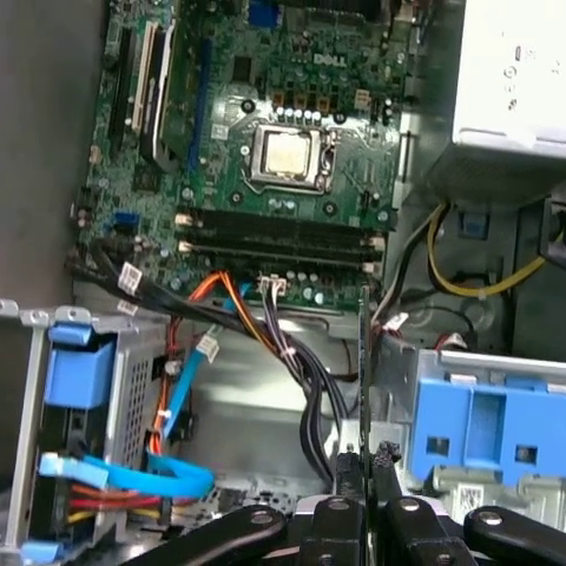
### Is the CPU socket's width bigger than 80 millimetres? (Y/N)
N

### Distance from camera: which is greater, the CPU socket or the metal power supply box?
the CPU socket

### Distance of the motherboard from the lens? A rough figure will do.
roughly 372 millimetres

